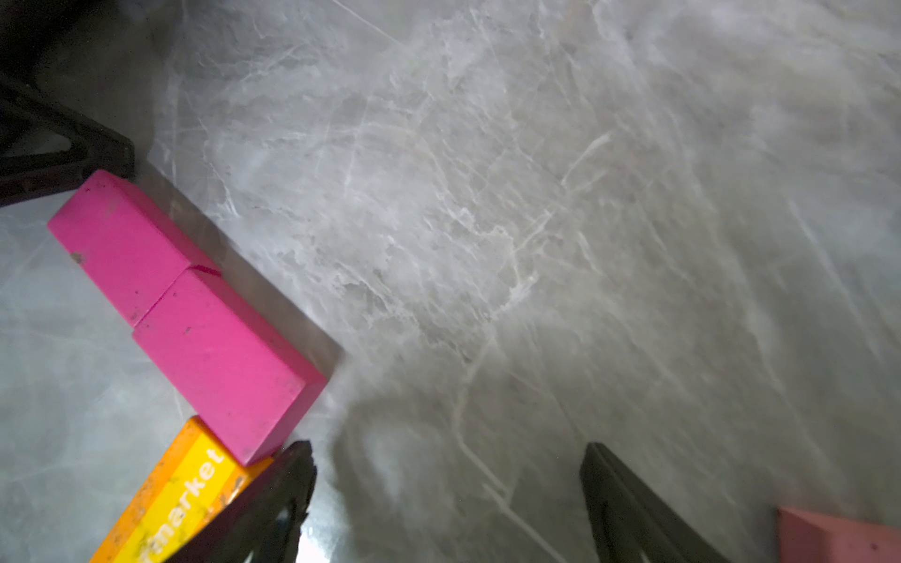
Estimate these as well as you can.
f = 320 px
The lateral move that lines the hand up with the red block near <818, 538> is 94 millimetres to the right.
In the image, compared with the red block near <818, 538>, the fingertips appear higher.
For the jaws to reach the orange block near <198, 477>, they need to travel 76 millimetres to the left, 4 millimetres down and 3 millimetres back.
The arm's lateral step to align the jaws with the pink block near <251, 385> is 62 millimetres to the left.
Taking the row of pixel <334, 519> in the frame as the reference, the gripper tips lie above it.
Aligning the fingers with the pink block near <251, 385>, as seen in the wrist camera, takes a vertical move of 16 millimetres up.
